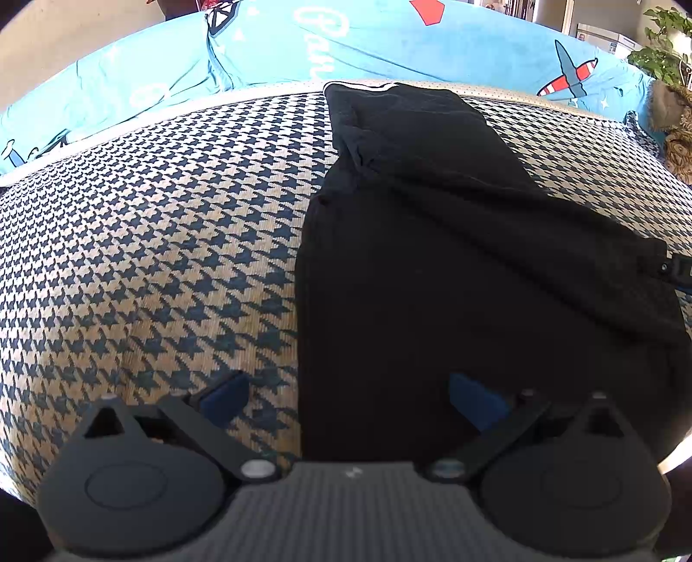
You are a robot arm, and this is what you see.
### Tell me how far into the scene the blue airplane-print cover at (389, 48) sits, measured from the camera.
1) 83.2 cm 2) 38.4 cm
2)

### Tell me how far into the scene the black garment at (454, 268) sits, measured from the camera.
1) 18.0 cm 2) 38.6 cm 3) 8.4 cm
1)

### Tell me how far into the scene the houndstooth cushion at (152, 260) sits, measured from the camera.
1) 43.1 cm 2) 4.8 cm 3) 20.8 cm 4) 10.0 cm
3)

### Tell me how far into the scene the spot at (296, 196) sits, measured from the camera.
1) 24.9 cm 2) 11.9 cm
1)

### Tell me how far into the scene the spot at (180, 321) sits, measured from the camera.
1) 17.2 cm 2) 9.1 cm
1)

